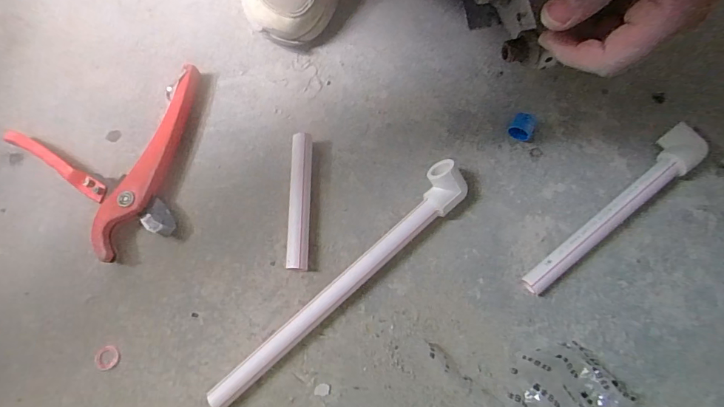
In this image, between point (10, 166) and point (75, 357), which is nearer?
point (75, 357)

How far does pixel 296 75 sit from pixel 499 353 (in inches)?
14.06

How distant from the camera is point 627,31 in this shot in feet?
0.82

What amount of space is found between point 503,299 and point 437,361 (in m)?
0.09

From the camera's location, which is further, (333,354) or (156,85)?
(156,85)

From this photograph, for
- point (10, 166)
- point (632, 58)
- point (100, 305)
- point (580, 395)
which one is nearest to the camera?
point (632, 58)

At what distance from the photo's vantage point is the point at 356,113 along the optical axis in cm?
45.3

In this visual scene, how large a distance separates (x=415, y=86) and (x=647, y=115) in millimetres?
258

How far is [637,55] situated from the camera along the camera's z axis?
243mm

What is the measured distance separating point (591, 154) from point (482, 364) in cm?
25.0

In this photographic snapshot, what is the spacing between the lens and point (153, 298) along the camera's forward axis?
403 millimetres

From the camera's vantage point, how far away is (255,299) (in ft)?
1.31

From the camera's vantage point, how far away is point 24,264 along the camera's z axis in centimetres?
41.4

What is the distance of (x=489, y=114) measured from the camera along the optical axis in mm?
450

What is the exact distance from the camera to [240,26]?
48.1cm

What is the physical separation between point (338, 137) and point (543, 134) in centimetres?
22.2

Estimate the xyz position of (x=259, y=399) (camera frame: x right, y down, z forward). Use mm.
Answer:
(-92, 175, 377)

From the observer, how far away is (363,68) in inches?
18.45

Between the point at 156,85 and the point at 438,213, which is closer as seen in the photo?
the point at 438,213

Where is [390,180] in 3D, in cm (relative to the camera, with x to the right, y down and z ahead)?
(2.9, -2.4, 43.3)

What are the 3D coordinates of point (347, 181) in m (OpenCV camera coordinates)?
(-0.015, -0.023, 0.436)

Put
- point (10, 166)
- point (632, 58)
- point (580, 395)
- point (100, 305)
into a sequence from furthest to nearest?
point (10, 166)
point (100, 305)
point (580, 395)
point (632, 58)

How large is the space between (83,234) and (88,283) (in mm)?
49
